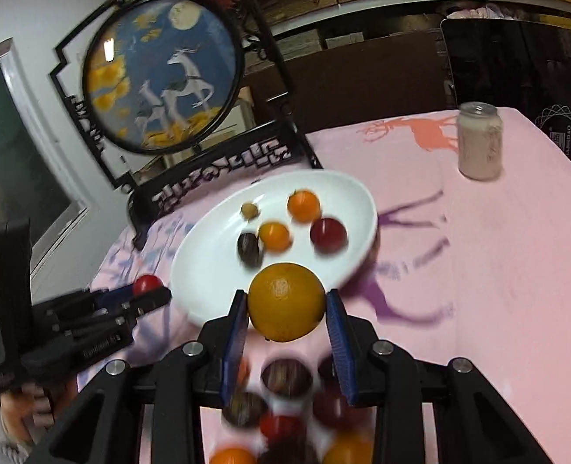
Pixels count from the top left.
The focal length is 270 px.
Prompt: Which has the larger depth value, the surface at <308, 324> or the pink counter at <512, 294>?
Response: The pink counter at <512, 294>

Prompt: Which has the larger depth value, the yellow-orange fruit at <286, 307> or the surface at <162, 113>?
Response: The surface at <162, 113>

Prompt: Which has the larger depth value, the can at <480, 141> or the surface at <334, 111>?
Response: The surface at <334, 111>

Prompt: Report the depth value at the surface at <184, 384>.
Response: Roughly 62mm

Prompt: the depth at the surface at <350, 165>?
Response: Roughly 416mm

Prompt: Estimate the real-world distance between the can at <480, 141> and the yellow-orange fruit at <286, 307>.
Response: Roughly 302mm

